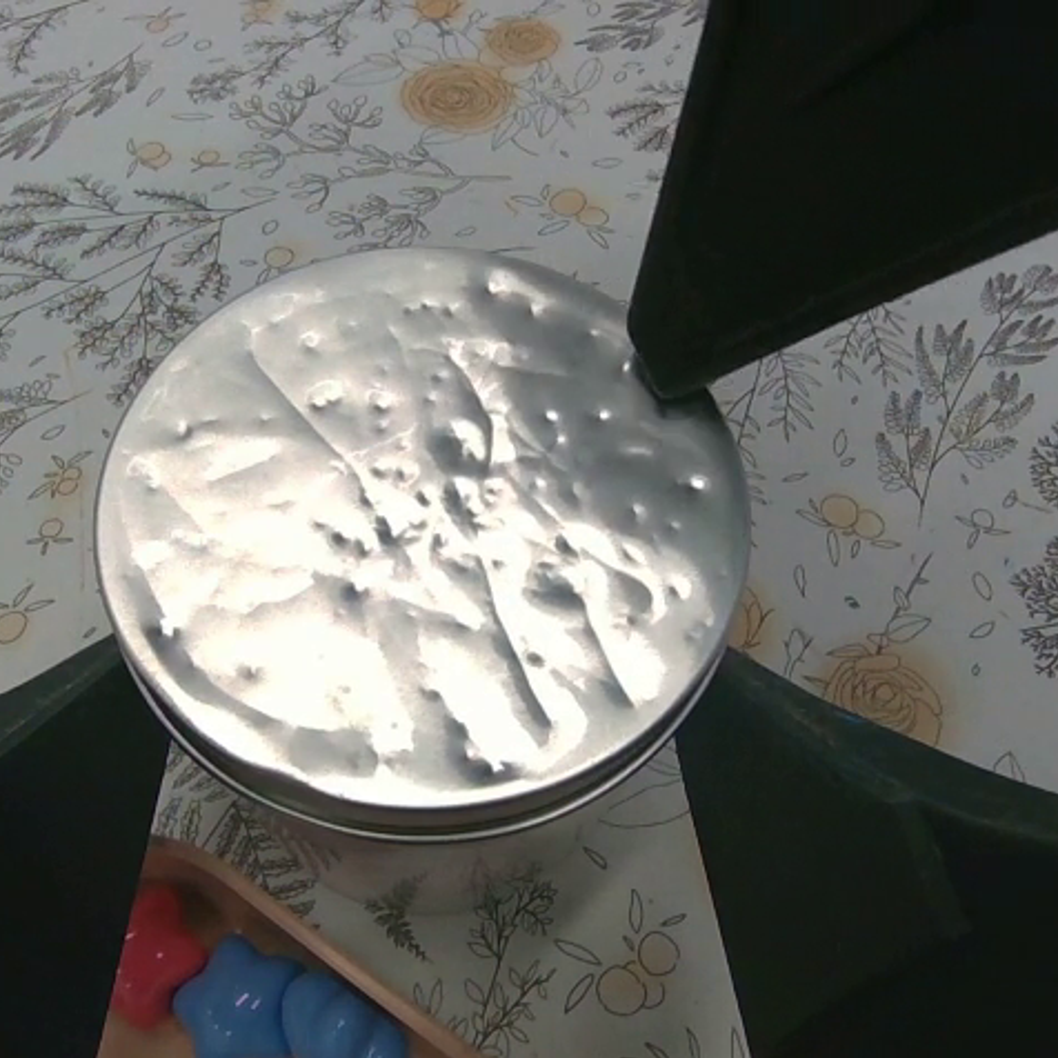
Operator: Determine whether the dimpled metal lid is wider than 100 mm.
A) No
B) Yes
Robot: A
